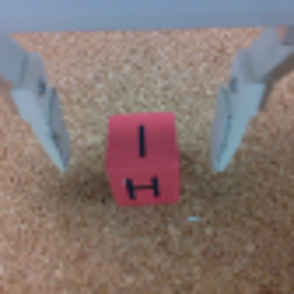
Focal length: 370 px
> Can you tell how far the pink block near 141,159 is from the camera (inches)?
Around 6.7 in.
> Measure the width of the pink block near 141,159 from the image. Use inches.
1.3 in wide.
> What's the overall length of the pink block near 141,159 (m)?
Looks like 0.047 m.
